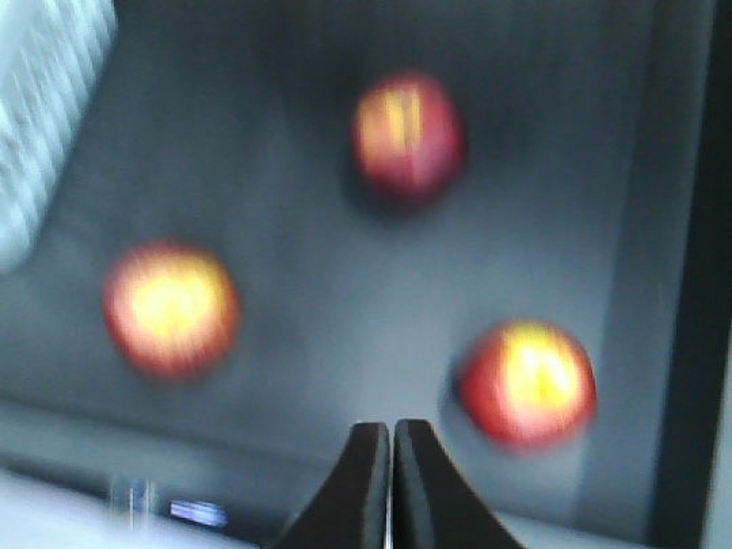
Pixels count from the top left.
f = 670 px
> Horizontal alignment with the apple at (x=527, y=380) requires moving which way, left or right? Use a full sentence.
From the hand's current position, the apple at (x=527, y=380) is to the right.
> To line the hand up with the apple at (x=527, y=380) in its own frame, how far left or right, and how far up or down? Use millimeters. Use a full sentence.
The sideways and vertical offset from the gripper's axis to the apple at (x=527, y=380) is 77mm right and 99mm down.
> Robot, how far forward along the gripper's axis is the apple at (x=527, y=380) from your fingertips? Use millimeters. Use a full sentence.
Along where the gripper points, the separation between its tips and the apple at (x=527, y=380) is 224mm.
